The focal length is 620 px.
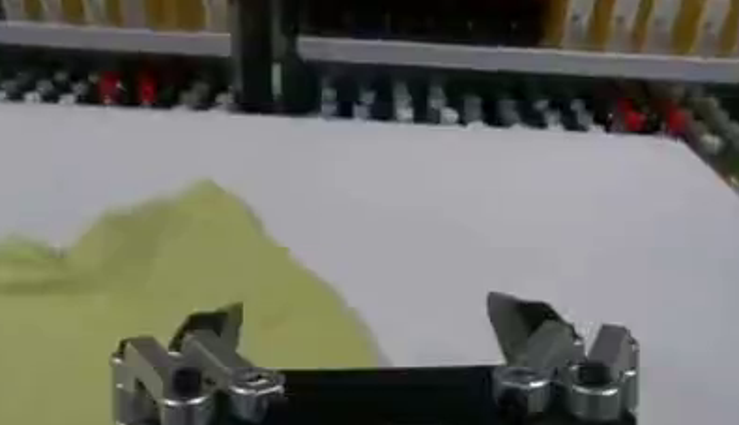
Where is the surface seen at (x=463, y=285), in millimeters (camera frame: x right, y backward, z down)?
(60, -404, 47)

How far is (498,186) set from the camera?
522 millimetres

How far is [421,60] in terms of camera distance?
1.070 m

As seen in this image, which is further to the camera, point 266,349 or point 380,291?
point 380,291

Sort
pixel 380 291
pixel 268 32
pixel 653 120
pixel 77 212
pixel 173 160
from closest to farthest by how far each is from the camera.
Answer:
pixel 380 291 → pixel 77 212 → pixel 173 160 → pixel 268 32 → pixel 653 120

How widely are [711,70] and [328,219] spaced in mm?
877

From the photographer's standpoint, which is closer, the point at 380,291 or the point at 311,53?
the point at 380,291

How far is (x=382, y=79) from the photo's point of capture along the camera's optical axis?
126.4 cm

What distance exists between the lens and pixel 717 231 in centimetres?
48.2

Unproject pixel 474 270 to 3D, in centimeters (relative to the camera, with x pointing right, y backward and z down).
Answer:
(7.0, -41.9, 3.8)

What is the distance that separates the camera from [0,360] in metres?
0.321

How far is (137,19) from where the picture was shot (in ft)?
3.464

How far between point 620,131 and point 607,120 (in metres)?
0.046

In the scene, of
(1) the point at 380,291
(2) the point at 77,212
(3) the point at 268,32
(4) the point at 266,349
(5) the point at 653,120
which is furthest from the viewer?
(5) the point at 653,120

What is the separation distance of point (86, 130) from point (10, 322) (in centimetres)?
26.2

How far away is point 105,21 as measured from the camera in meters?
1.060

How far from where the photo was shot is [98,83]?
1.215 metres

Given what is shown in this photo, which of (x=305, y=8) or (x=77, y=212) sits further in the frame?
(x=305, y=8)

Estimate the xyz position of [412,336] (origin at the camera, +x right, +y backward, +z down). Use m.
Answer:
(0.025, -0.361, 0.071)

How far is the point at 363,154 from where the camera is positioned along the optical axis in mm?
555

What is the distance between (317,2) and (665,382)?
34.10 inches

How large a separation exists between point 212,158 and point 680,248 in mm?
377

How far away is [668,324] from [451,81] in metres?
0.937
